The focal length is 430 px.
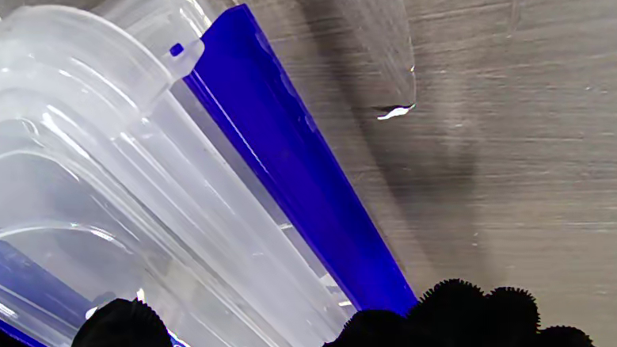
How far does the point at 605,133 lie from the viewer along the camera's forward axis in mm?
145

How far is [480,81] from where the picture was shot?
0.467ft

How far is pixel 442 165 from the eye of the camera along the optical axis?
6.59 inches

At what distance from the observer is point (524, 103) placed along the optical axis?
144 mm

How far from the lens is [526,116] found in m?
0.147

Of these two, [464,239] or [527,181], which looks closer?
[527,181]

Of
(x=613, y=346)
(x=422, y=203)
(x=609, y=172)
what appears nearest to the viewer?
(x=609, y=172)

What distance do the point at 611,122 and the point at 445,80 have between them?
5.4cm

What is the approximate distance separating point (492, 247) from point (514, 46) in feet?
0.307

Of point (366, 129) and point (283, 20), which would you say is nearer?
point (283, 20)

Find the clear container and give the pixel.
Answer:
[61,184]

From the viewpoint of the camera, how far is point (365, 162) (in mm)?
174

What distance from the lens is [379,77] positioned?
0.148 meters

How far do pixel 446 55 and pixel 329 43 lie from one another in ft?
0.119

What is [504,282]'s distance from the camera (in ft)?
0.678

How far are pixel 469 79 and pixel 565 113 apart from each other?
3.3 centimetres

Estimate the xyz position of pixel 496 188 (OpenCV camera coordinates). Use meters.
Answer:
(0.072, 0.006, 0.170)

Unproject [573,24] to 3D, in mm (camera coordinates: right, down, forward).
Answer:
(72, -40, 126)
